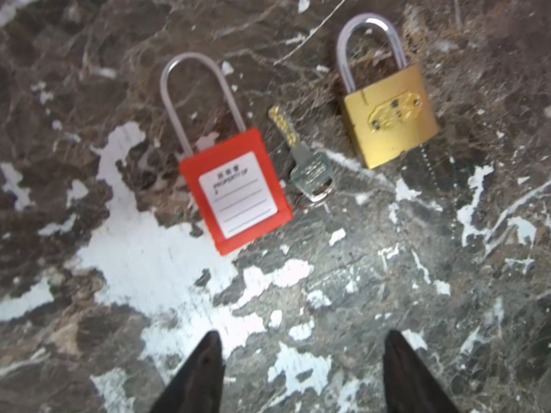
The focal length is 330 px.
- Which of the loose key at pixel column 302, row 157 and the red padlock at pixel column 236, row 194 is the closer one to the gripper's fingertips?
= red padlock
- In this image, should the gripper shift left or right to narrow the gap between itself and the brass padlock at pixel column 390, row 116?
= right
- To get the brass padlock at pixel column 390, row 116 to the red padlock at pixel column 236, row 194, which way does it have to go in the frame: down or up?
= down
